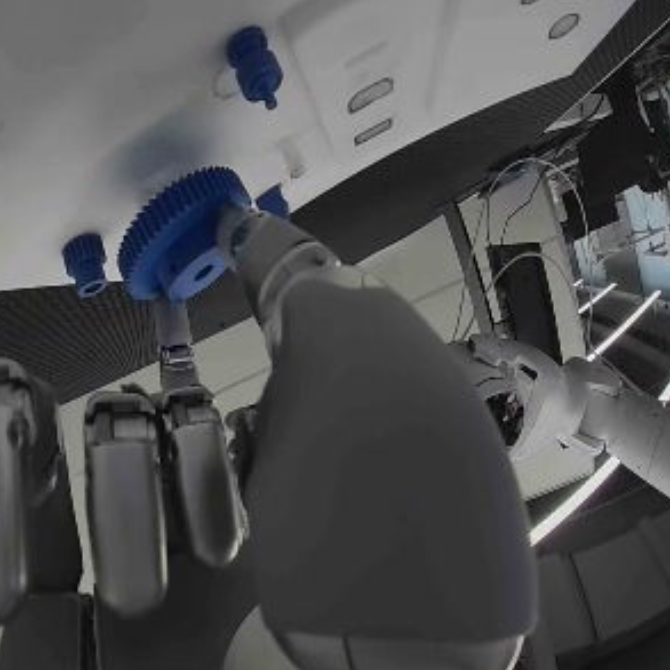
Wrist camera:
Operator: Please determine whether pixel [408, 250] is closer to the camera than the gear near [186, 236].
Robot: No.
Operator: Please determine whether pixel [42, 202] is closer to the camera than the small blue peg near [88, 261].
Robot: Yes.
Operator: Please determine whether pixel [56, 120] is closer to the camera than pixel [282, 92].
Robot: Yes.
Operator: Please determine whether pixel [458, 78] is closer to the camera than pixel [115, 74].
Robot: No.
Operator: How far is pixel [42, 202] located from the gear near [186, 236]?
Robot: ~64 mm.
Operator: depth from camera for pixel [67, 117]
Robot: ~64 mm.
Operator: What's the straight distance from the small blue peg near [88, 261] over to pixel [408, 250]?
Robot: ~1530 mm.
